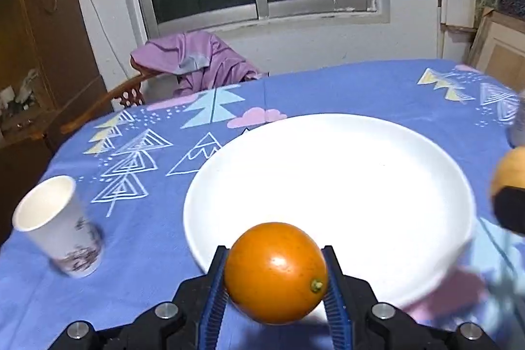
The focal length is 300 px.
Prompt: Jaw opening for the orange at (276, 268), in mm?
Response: The true width of the orange at (276, 268) is 36 mm.

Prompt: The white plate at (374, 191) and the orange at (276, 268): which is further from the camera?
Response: Looking at the white plate at (374, 191) and the orange at (276, 268), the one further back is the white plate.

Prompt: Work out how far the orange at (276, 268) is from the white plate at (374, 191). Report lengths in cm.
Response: A string stretched from the orange at (276, 268) to the white plate at (374, 191) would measure 21.8 cm.

